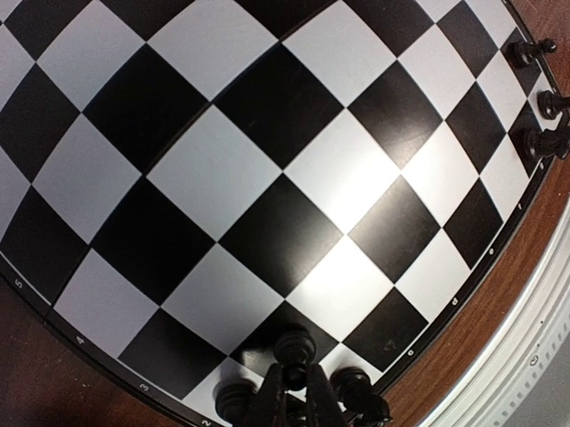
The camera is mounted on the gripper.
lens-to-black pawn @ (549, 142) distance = 10.7 centimetres
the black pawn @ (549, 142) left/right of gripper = Right
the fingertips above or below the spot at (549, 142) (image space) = Below
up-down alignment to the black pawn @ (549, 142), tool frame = 7.8 centimetres up
